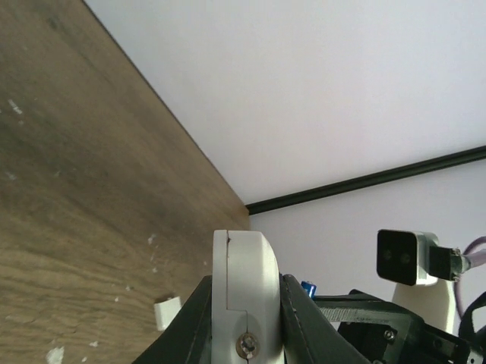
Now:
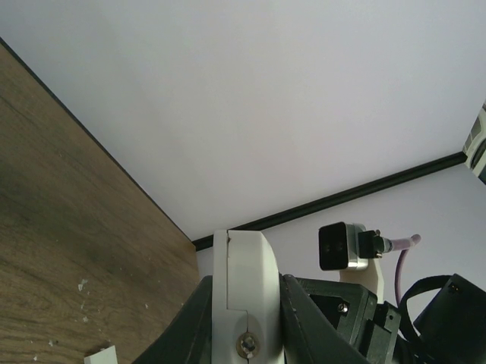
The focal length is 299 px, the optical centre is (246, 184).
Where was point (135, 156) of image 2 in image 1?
[197, 118]
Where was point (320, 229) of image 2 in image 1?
moved
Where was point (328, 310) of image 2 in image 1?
moved
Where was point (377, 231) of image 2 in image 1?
moved
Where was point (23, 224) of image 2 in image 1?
[103, 179]
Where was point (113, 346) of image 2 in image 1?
[178, 297]
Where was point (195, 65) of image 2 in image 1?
[265, 21]
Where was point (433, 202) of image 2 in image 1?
out of view
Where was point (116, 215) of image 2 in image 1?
[180, 175]
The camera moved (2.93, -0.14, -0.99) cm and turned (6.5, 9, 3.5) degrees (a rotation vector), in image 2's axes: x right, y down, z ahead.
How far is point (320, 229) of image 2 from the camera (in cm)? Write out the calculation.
Match in image 1: it moved, so can't triangulate
Depth by eye: about 28.4 cm
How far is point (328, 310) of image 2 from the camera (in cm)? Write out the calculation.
Match in image 1: it moved, so can't triangulate
Depth by eye: about 20.2 cm
